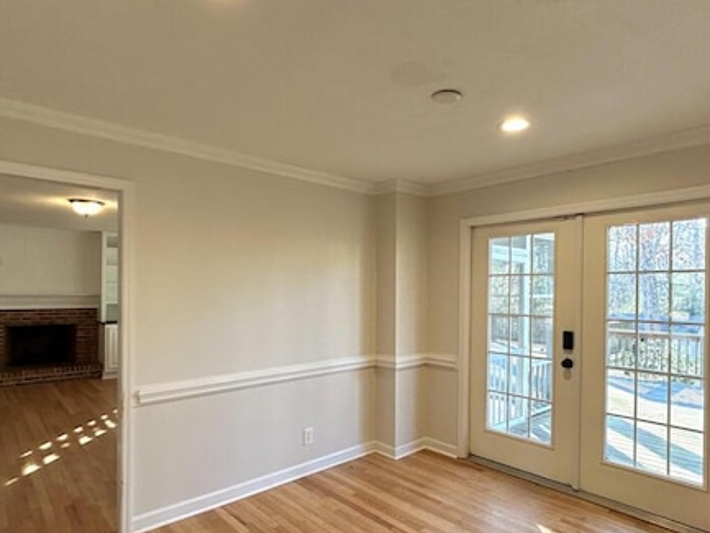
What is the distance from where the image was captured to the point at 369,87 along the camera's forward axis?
2209 mm

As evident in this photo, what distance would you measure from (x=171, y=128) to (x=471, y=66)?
1.76 meters

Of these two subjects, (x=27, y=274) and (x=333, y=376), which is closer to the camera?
(x=333, y=376)

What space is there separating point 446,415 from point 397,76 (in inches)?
117

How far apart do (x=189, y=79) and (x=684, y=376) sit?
3163 millimetres

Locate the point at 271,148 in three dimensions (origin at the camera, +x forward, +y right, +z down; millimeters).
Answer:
(3168, -544, -768)

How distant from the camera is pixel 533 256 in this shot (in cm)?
357

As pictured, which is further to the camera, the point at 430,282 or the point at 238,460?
the point at 430,282

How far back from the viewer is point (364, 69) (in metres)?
2.04

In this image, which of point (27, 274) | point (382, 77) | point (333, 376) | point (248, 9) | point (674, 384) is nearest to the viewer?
point (248, 9)

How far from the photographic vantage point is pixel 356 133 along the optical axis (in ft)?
9.36

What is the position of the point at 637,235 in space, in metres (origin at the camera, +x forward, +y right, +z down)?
(3.00, 1.82, -0.19)

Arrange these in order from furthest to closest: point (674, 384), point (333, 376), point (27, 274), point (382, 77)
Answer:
1. point (27, 274)
2. point (333, 376)
3. point (674, 384)
4. point (382, 77)

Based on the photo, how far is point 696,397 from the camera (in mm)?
2707

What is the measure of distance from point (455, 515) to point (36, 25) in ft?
10.6

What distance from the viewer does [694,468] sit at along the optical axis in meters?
2.70

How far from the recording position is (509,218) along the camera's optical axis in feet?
12.0

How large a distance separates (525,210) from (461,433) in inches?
75.6

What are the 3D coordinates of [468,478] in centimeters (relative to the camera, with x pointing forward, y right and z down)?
(351, 87, 163)

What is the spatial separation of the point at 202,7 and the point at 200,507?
284 centimetres

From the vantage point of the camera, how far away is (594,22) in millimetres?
1653

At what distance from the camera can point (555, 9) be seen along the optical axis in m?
1.58
